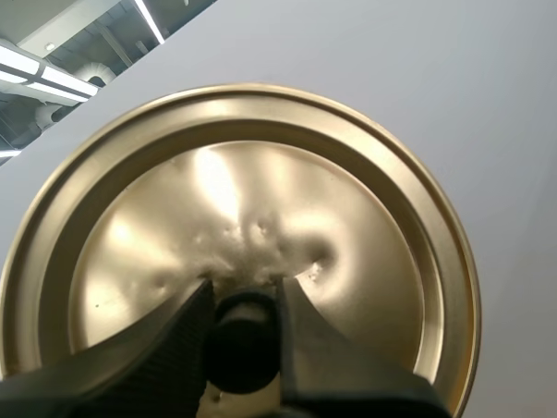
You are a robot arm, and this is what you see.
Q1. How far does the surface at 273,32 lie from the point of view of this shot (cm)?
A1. 47.7 centimeters

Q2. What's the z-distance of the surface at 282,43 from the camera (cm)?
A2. 47.9 centimeters

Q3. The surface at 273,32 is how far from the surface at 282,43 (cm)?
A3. 1.7 centimeters

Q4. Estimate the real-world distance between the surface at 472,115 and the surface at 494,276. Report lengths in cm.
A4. 22.4 centimeters

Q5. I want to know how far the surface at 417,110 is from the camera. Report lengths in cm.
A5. 44.0 centimeters

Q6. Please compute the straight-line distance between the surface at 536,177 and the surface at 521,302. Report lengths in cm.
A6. 18.2 centimeters

